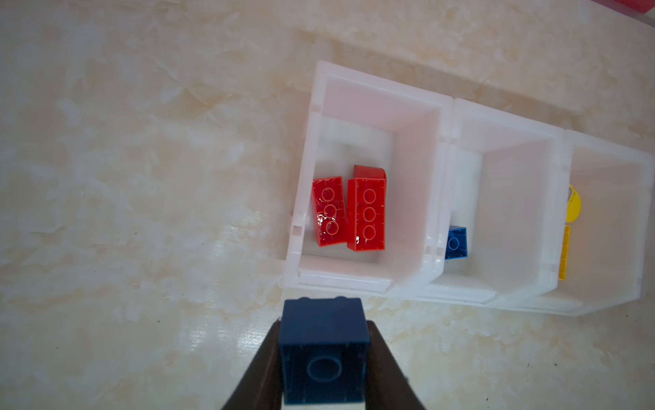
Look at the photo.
what is distance between the spot at pixel (x=245, y=354) and the spot at pixel (x=332, y=150)
Answer in cm. Round it.
about 22 centimeters
From the camera, how far is the spot at pixel (x=563, y=152) in cm? Round it.
about 22 centimeters
Is the spot at pixel (x=296, y=284) farther from the camera than the spot at pixel (x=332, y=150)?
no
